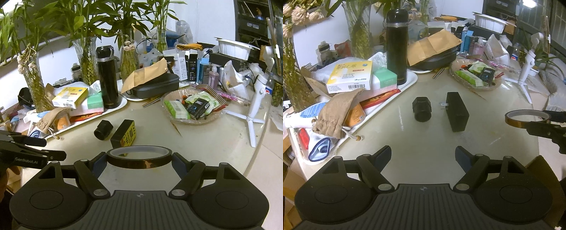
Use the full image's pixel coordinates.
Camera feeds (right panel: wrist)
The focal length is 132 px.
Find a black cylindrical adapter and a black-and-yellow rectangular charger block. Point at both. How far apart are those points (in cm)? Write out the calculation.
Black cylindrical adapter: at (422, 111), depth ≈ 28.8 cm
Black-and-yellow rectangular charger block: at (457, 111), depth ≈ 26.4 cm
Gap across the image ≈ 7.2 cm
Depth gap = 28.8 - 26.4 = 2.4 cm
Distance = √(gap across the image² + depth gap²) = √(7.2² + 2.4²) = 7.6 cm
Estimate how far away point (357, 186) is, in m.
0.057
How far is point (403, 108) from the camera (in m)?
0.342
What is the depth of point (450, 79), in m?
0.472
